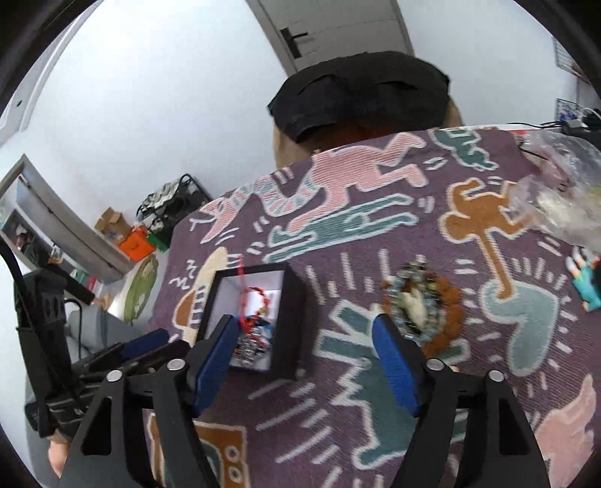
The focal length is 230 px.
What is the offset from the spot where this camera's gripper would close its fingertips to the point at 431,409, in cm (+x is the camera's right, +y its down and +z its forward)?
(3.8, 1.0, -7.8)

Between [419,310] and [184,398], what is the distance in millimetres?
198

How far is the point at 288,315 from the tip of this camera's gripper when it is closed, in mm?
102

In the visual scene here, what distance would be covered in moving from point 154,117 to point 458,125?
183.5 cm

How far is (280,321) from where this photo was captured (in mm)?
212

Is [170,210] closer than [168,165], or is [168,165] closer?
[168,165]

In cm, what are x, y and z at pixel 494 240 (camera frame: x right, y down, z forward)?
(23.5, -2.3, 21.3)

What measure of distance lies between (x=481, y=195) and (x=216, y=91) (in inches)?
63.56

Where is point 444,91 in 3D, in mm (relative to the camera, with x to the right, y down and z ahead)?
(343, -409, 377)

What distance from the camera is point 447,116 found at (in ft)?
1.31

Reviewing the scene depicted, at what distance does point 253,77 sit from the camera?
1.13 m

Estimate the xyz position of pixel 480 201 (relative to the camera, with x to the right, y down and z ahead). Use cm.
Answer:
(24.7, -8.0, 24.8)

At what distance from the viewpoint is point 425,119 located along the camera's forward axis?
1.346ft

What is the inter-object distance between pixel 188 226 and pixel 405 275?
1.509 ft

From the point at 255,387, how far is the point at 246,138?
1.66 meters

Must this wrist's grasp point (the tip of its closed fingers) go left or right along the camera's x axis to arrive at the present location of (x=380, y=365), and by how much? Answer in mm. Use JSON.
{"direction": "right", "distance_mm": 73}

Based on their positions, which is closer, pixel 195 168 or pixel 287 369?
pixel 287 369

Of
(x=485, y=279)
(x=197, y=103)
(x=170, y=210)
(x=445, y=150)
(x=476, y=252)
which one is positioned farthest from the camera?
(x=170, y=210)

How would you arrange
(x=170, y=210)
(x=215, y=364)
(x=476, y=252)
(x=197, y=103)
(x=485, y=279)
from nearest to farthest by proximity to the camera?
(x=215, y=364) → (x=485, y=279) → (x=476, y=252) → (x=197, y=103) → (x=170, y=210)

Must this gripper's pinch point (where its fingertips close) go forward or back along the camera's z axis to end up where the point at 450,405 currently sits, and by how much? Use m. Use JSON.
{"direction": "back", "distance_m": 0.079}

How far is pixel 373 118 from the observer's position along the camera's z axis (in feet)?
1.56

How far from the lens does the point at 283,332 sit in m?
0.21

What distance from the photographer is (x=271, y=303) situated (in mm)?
289

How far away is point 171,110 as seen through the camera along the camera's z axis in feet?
3.95

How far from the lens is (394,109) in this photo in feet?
1.42

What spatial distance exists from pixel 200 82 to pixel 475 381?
1.77 m

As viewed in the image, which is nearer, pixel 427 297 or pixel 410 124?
pixel 427 297
